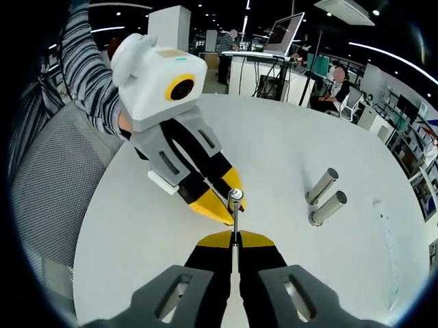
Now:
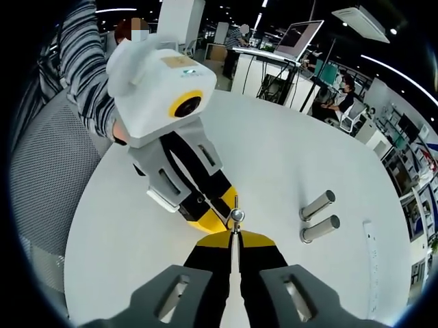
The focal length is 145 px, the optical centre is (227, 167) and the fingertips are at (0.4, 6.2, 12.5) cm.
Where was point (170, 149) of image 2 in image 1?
[170, 136]
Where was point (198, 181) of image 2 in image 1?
[198, 163]
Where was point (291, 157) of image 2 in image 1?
[291, 145]
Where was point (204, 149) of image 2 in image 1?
[203, 134]
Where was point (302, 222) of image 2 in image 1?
[310, 206]
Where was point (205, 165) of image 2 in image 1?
[205, 148]
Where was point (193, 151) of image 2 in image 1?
[192, 135]
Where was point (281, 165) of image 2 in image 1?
[282, 153]
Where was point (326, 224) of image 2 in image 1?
[333, 202]
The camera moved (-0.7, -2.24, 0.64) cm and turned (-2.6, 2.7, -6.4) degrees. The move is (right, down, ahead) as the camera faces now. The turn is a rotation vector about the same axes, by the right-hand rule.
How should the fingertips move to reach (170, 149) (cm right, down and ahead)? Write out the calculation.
Same point in image 1: (170, 136)
Lens distortion: too large to triangulate
Depth ≈ 13.5 cm
Right of the camera ≈ -5.7 cm
Down from the camera ≈ -1.7 cm
Offset = (right, down, depth) − fingertips = (-5.7, -1.7, 13.5) − (0.4, 6.2, 12.5) = (-6.1, -7.9, 1.0) cm
Between the fingers? no
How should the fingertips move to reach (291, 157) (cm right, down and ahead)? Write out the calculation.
Same point in image 1: (291, 145)
Lens distortion: small
With the camera's turn undone = (291, 145) rotated by (2.6, -2.7, 6.4) degrees = (286, 146)
Parallax in y = 146 − 157 = -11 px
Pixels from centre = 146 − 167 = -21 px
Depth = (focal length × move down − pixels from centre × move ahead) ÷ parallax = (145 × (-2.24) − (-21) × 0.64) ÷ (-11) = (-324.8 − (-13.44)) ÷ (-11) = -311.36 ÷ (-11) = 28.3 cm
Right of the camera ≈ 13.5 cm
Down from the camera ≈ -2.1 cm
Offset = (right, down, depth) − fingertips = (13.5, -2.1, 28.3) − (0.4, 6.2, 12.5) = (13.1, -8.3, 15.8) cm
Between the fingers? no
